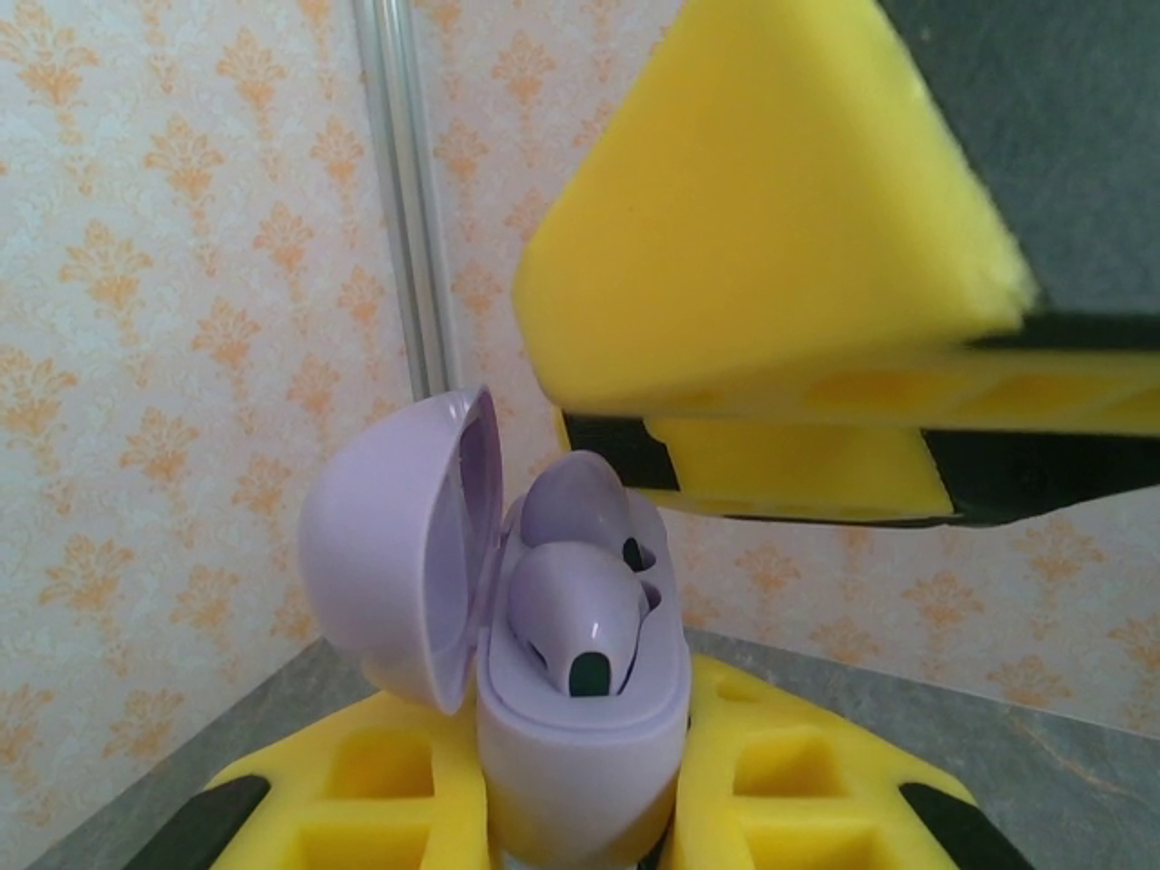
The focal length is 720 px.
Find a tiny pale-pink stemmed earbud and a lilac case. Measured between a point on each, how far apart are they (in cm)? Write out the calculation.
Tiny pale-pink stemmed earbud: at (577, 606), depth ≈ 6.2 cm
Lilac case: at (412, 562), depth ≈ 5.8 cm
Offset across the image ≈ 1.4 cm
Depth offset = 6.2 - 5.8 = 0.4 cm
Total distance = sqrt(offset across the image^2 + depth offset^2) = sqrt(1.4^2 + 0.4^2) = 1.5 cm
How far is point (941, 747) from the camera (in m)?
0.485
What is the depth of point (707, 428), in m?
0.115
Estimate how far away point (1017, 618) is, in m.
0.556
